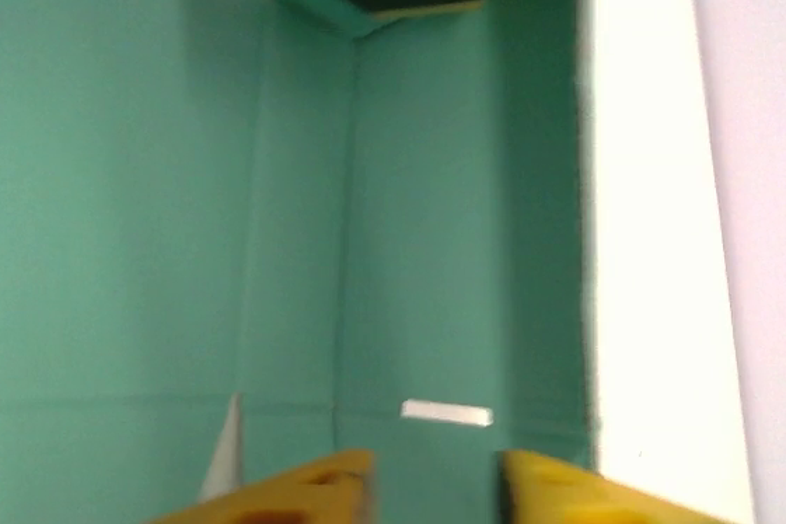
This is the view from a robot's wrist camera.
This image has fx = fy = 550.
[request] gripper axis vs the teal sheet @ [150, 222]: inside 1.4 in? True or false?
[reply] false
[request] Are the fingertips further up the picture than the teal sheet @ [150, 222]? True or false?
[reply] false
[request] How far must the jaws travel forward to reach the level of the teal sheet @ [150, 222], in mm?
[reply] 83
